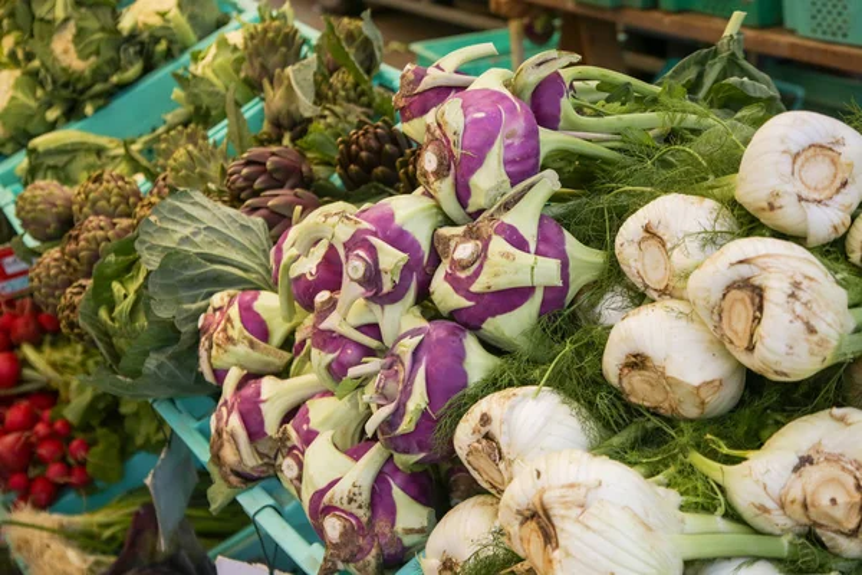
Checking the white fennel bulb located at (775, 308) against the purple kohlrabi located at (487, 147), the farther from the camera turns out to be the purple kohlrabi.
The green artichoke located at (267, 173) sits 1410 mm from the camera.
distance from the purple kohlrabi located at (487, 147) to the green artichoke located at (267, 173) is roughly 494 mm
Seen from the camera, the surface at (852, 470) lies at a depth of 796 mm.
The estimated distance from the surface at (852, 470) to the white fennel bulb located at (775, 308) is 107 mm.
